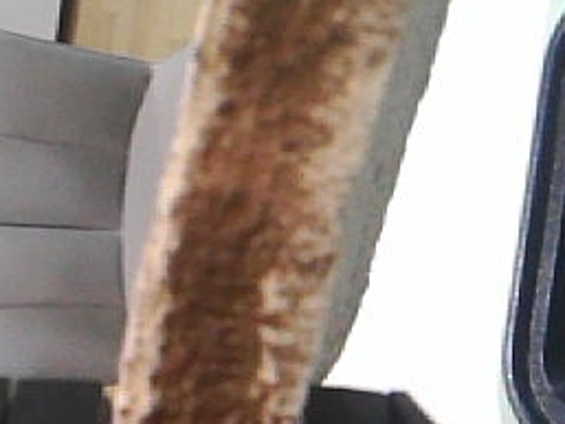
Query: Is point column 396, row 372 further away from the camera than point column 196, row 275?
Result: Yes
Query: Is point column 67, row 262 further away from the camera than point column 271, row 337?
Result: Yes
Query: Is point column 324, row 304 further away from the camera than point column 69, row 148?
Result: No
Query: How long would a straight line from point column 271, row 337 to point column 7, row 389 be? A rough figure will do.
Result: About 3 cm
Query: depth of point column 7, row 389
A rough figure will do.
Result: About 11 cm
Query: Kindly provide the distance between point column 196, row 275 and point column 324, row 304. A rough figure will do.
Result: About 1 cm
